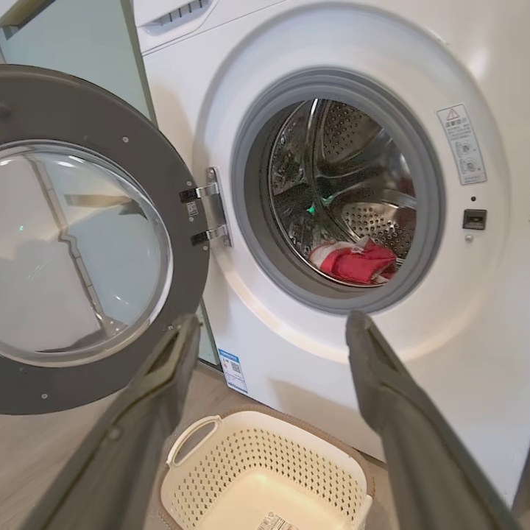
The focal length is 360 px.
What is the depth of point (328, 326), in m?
0.590
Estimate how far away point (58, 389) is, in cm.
50.2
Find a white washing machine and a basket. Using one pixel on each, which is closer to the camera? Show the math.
White washing machine: at (396, 120), depth ≈ 38.3 cm
Basket: at (268, 475), depth ≈ 64.9 cm
Depths: 38.3 < 64.9
Answer: white washing machine
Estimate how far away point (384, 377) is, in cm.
7.9
